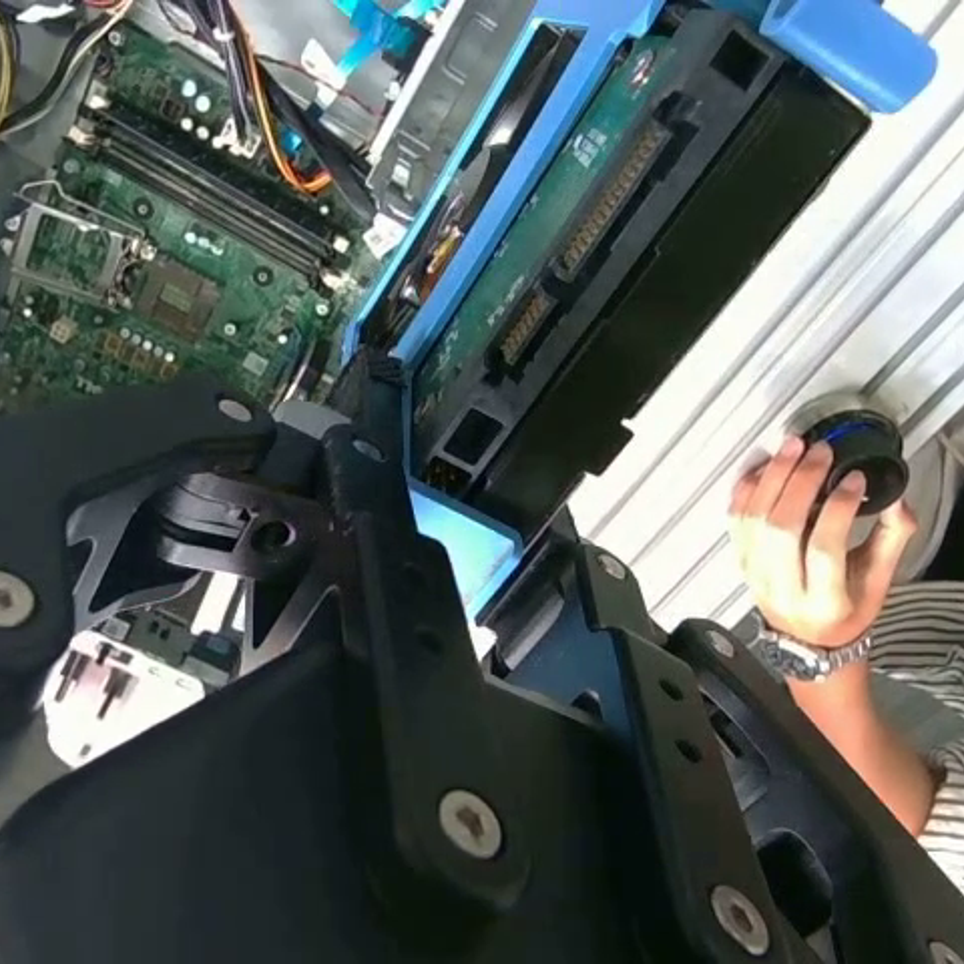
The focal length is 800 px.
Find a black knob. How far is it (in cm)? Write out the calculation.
Position in the image: (864, 440)
Opposite edges: (844, 410), (875, 512)
Apparent size = √((875 − 844)² + (512 − 410)²) = 107 px
Physical size ≈ 6.3 cm
Distance from the camera = focal length × physical size ÷ apparent size = 800 × 6.3 ÷ 107 = 47.1 cm
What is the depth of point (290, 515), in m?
0.11
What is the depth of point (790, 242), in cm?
45.0
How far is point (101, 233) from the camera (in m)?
0.45
